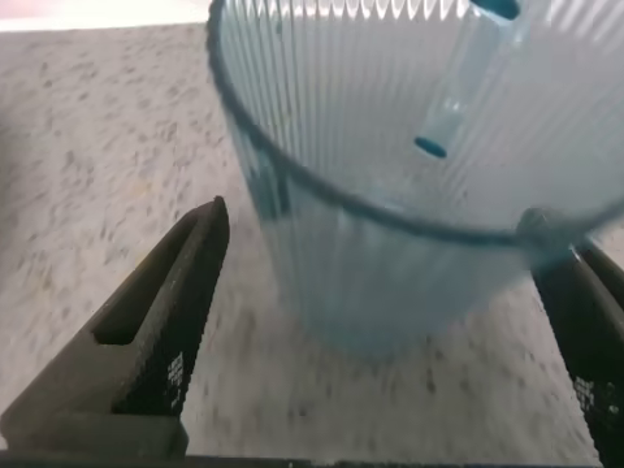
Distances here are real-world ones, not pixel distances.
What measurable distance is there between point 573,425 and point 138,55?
252 mm

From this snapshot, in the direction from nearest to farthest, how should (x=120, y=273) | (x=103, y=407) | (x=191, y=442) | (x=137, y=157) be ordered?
1. (x=103, y=407)
2. (x=191, y=442)
3. (x=120, y=273)
4. (x=137, y=157)

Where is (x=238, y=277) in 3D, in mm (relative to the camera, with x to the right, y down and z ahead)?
(-28, 17, 165)

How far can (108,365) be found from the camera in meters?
0.074

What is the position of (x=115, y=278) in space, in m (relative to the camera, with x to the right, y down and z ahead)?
(-0.074, 0.017, 0.164)

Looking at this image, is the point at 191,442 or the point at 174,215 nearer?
the point at 191,442

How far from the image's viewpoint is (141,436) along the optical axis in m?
0.063

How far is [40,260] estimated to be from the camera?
0.166m

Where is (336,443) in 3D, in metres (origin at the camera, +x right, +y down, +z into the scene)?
(0.008, 0.070, 0.139)

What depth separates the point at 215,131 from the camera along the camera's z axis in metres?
0.198

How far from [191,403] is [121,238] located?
7.1 cm

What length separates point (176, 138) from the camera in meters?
0.196

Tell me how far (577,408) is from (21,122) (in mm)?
257

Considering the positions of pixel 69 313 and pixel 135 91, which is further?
pixel 135 91

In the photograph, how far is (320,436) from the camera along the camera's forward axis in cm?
14.0

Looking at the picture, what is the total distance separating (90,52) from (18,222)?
98 millimetres

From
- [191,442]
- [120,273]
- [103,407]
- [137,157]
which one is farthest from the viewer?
[137,157]

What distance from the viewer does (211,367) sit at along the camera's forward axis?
149 mm

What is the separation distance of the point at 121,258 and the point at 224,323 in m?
0.049

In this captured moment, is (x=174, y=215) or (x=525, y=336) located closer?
(x=525, y=336)

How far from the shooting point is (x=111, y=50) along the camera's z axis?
22.0 cm

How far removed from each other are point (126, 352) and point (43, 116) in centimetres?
16.8

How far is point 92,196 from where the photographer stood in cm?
18.0
